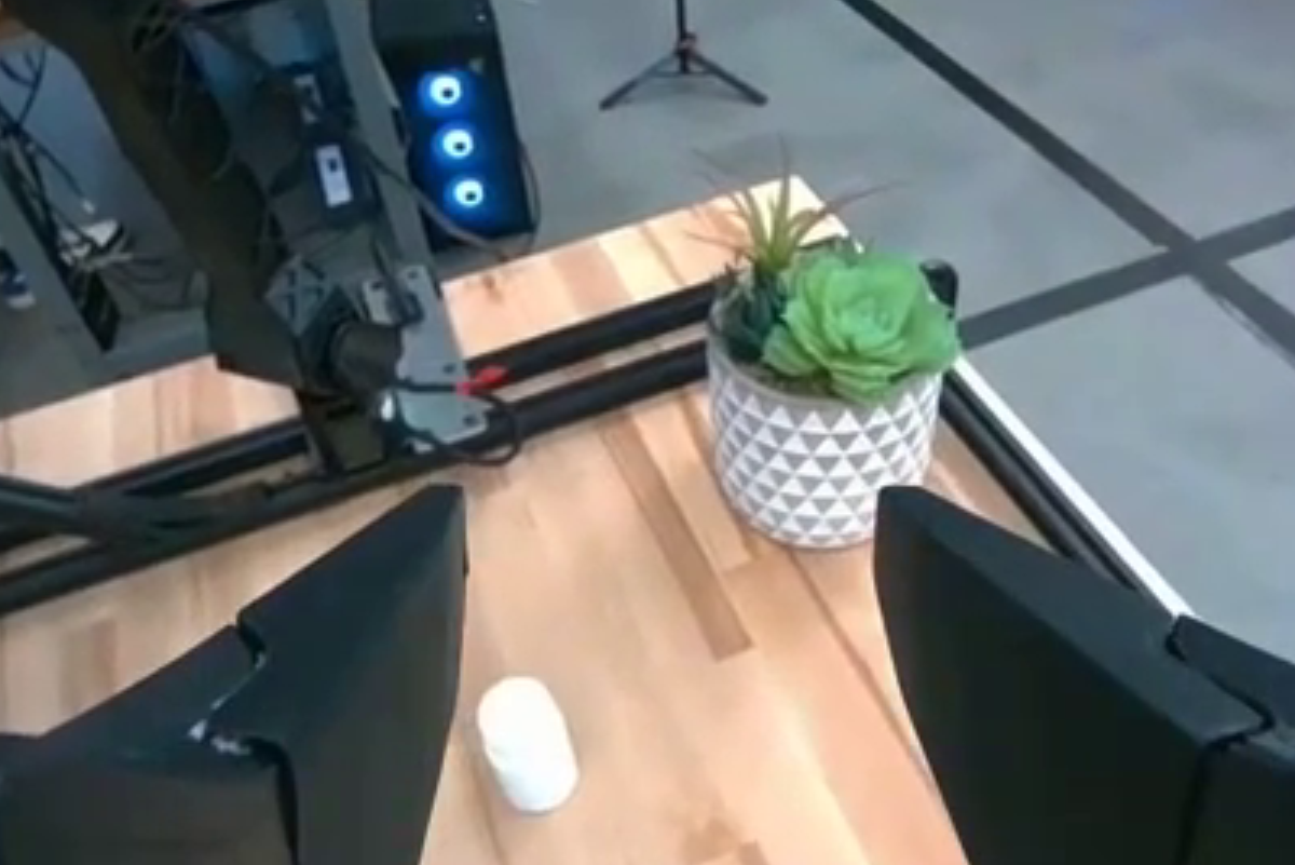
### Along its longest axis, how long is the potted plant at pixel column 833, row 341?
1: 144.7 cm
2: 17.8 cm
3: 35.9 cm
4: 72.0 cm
2: 17.8 cm

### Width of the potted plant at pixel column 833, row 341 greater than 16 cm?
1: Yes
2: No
2: No

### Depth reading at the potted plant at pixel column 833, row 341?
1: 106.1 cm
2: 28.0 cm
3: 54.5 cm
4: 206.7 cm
3: 54.5 cm

